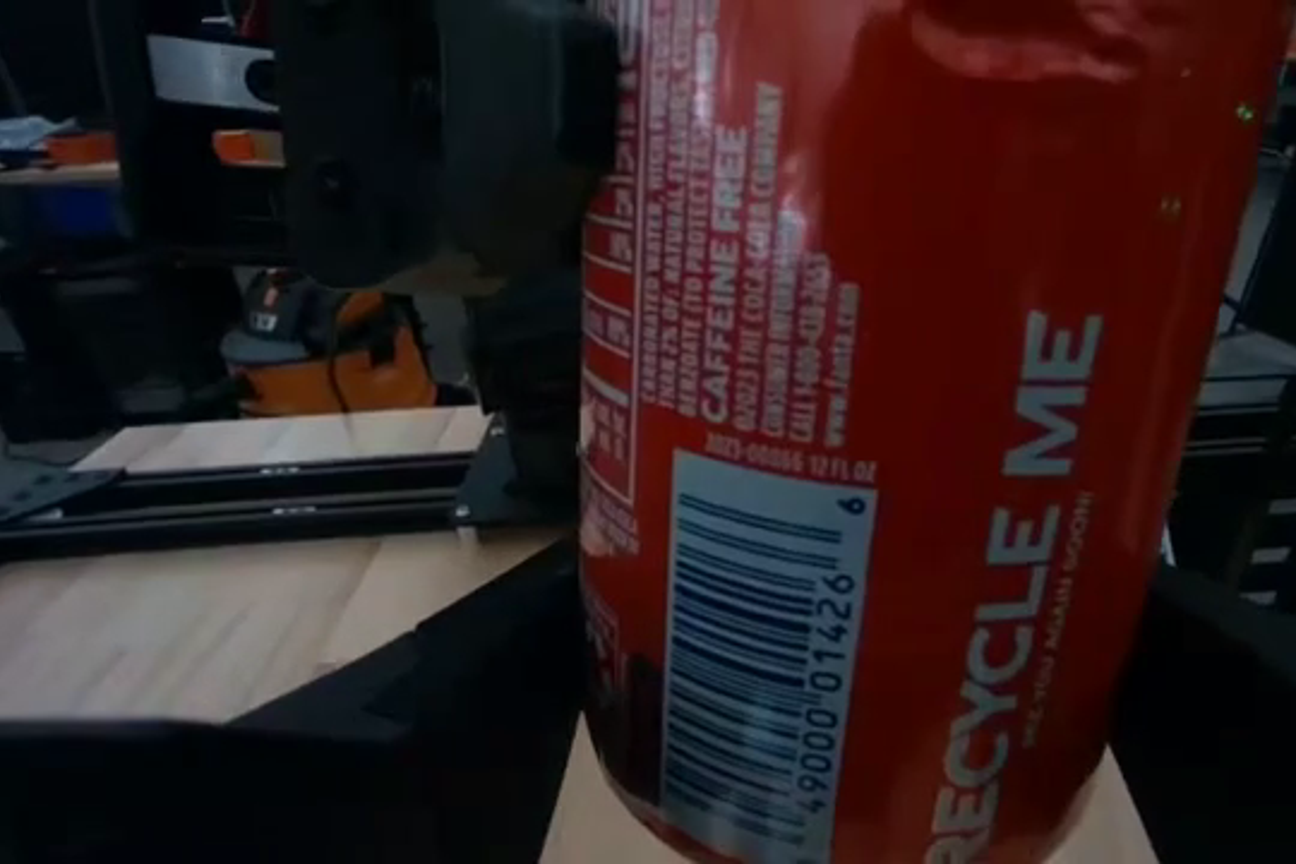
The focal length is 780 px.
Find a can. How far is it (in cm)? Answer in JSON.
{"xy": [903, 411], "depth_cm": 6.4}
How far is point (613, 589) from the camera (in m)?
0.079
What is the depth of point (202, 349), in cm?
242.2
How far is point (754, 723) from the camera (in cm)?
7.4
